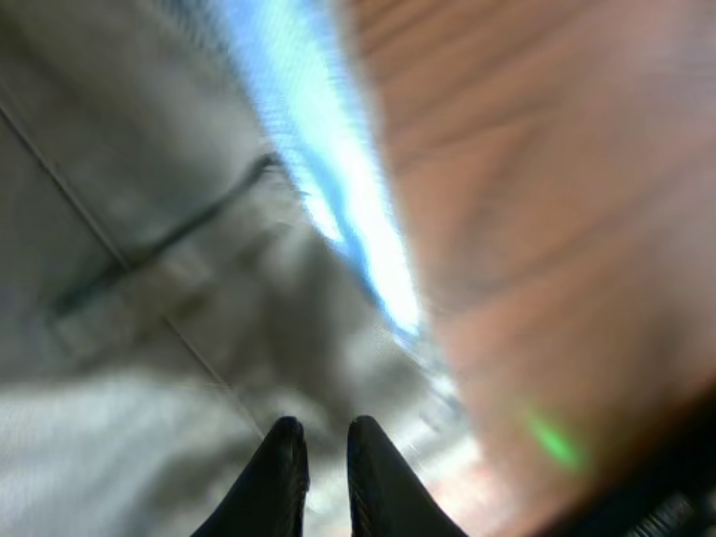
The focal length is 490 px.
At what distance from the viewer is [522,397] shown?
194 millimetres

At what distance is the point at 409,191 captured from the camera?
0.13 meters

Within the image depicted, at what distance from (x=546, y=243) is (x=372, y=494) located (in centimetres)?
12.3

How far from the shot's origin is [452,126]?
13.1cm

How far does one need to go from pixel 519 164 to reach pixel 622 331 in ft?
0.33

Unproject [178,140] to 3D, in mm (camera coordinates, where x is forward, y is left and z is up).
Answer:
(103, 39, 28)

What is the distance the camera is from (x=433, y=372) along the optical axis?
0.17 meters

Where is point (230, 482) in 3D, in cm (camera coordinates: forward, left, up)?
(14.9, 4.0, -6.7)

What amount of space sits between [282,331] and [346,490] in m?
0.07

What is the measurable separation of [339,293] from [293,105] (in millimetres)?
53

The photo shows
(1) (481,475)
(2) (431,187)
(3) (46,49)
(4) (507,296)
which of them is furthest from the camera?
(1) (481,475)

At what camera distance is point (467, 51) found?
4.89 inches

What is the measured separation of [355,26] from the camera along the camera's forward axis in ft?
0.36

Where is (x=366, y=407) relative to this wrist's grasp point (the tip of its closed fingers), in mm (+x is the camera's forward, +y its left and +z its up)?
(65, -9, -12)

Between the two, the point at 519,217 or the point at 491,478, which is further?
the point at 491,478

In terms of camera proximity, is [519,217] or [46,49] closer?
[46,49]

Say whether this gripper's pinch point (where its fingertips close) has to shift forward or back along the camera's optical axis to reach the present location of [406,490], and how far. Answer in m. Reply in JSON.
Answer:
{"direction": "back", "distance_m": 0.031}

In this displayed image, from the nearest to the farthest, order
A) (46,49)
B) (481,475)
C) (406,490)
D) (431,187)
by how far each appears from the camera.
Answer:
(406,490) < (46,49) < (431,187) < (481,475)

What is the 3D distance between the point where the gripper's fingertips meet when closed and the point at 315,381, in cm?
5.2

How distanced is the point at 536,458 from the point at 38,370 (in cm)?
19.8

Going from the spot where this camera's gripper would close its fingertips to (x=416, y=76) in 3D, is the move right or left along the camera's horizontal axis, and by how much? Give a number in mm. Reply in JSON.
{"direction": "right", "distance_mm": 21}

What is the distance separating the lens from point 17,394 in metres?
0.11

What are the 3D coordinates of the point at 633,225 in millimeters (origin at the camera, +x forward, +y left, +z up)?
(180, -99, 15)

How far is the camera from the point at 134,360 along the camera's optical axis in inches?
4.67

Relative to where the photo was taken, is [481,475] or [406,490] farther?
[481,475]

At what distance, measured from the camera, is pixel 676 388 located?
0.806 feet

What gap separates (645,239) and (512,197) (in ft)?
0.23
